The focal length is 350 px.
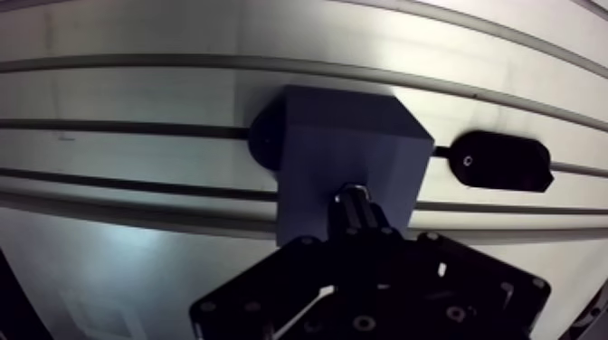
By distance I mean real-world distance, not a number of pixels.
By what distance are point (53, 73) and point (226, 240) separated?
18.9 centimetres

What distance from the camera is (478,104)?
226 millimetres

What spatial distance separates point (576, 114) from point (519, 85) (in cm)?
8.8

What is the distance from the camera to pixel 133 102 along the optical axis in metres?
0.221

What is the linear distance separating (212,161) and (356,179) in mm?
116

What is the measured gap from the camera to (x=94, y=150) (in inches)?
9.41

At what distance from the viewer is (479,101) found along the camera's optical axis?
0.225 metres

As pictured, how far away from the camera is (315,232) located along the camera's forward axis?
19.1 centimetres

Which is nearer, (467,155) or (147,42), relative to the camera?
(147,42)

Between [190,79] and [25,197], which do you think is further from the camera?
[25,197]

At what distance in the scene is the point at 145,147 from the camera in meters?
0.240

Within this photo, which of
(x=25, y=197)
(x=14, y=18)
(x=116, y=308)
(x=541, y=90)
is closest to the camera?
(x=14, y=18)

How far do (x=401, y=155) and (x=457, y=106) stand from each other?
0.314 ft

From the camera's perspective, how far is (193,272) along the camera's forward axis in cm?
28.9

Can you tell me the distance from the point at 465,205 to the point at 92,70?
316 mm

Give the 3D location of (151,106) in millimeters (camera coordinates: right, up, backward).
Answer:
(-96, 46, -223)

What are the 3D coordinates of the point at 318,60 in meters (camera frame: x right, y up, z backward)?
(0.017, 0.072, -0.211)

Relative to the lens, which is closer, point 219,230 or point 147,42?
point 147,42

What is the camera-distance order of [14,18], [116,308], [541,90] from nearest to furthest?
[14,18] → [541,90] → [116,308]

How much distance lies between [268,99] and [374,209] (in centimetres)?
10.7

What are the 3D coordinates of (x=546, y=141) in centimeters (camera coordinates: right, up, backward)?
(22.2, 2.8, -24.1)

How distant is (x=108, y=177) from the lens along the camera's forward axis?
0.252 meters

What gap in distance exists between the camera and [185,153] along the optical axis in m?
0.242
